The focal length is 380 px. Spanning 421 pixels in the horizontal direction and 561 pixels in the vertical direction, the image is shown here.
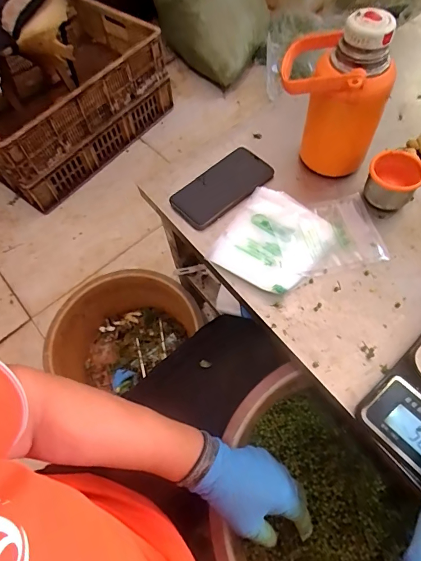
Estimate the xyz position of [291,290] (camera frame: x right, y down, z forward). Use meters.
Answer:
(0.102, 0.012, 0.485)

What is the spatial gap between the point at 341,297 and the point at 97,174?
1.012m

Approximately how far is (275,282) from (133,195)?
2.842 feet

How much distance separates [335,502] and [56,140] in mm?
1092

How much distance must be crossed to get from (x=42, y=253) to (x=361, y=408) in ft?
3.307

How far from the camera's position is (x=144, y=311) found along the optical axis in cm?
97.8

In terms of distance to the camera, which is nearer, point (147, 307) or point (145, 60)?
point (147, 307)

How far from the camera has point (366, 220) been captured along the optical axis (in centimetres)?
53.8

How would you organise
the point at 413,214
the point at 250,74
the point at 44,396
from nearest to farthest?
the point at 44,396
the point at 413,214
the point at 250,74

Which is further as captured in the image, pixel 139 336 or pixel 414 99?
pixel 139 336

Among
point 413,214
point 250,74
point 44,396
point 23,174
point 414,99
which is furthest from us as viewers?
point 250,74

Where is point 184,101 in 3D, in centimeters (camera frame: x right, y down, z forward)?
(-10.0, -69.8, 149.5)

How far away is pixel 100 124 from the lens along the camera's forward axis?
1.179 metres

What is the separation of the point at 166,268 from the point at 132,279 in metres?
0.220

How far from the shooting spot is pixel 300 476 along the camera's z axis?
1.606 ft

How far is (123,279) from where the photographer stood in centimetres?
89.8

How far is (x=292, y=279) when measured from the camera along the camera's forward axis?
0.486 meters

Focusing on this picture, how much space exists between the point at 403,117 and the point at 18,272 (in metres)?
1.033

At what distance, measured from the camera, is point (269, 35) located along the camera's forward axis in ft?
4.932

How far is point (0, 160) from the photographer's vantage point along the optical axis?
1.076 m

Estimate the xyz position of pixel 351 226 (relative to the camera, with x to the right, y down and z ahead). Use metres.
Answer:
(0.196, -0.076, 0.535)

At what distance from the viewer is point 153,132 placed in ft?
4.488

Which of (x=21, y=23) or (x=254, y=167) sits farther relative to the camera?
(x=21, y=23)
